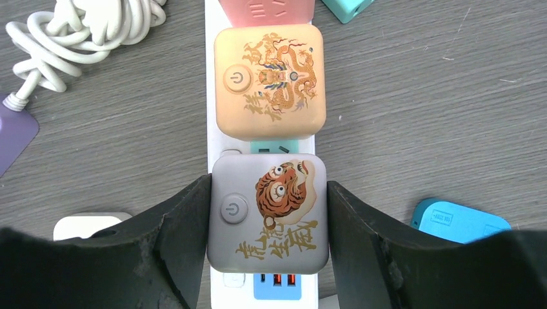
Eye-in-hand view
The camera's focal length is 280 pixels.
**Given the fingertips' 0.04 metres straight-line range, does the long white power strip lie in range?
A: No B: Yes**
A

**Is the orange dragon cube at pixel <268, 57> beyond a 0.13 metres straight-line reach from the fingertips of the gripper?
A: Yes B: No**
B

